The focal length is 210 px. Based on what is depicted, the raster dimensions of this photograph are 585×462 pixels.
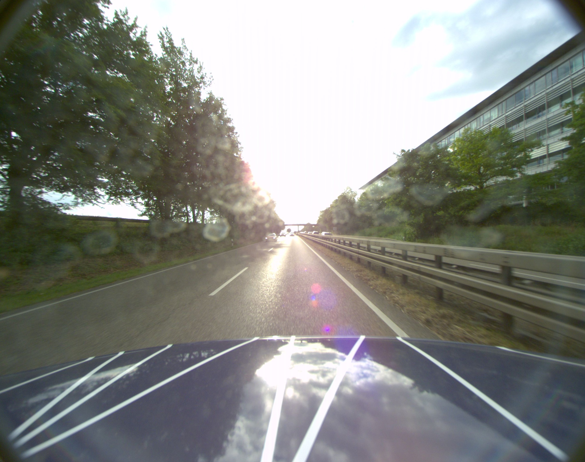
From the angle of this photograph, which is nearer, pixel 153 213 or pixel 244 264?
pixel 244 264

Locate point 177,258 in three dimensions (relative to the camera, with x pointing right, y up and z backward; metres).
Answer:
(-9.40, -2.03, -16.61)

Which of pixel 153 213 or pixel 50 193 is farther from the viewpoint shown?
pixel 153 213

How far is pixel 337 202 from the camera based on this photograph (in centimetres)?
6628

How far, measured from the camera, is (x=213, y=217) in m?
29.8

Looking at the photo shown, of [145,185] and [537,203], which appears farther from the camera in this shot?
[537,203]

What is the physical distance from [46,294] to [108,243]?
6113 millimetres

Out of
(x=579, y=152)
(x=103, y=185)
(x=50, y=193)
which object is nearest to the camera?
(x=50, y=193)

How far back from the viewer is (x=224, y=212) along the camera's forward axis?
32058 mm

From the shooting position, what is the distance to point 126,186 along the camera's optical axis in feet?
37.1

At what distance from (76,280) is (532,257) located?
81.7 feet

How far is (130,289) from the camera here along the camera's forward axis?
6.50m

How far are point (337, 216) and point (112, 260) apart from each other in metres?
58.9

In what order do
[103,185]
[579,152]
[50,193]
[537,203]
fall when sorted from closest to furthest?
[50,193]
[103,185]
[579,152]
[537,203]

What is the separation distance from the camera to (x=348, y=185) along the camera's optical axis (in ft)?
196

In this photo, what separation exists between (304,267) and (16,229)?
473 inches

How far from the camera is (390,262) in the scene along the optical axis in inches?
240

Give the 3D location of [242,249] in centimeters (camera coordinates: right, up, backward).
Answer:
(-499, -161, -2014)

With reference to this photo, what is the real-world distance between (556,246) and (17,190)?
27.1 metres

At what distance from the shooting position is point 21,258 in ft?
25.8

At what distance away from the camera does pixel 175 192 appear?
57.1 feet

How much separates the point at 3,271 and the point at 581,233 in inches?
1069

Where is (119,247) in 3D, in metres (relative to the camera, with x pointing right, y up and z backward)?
(-10.78, -0.86, -12.72)
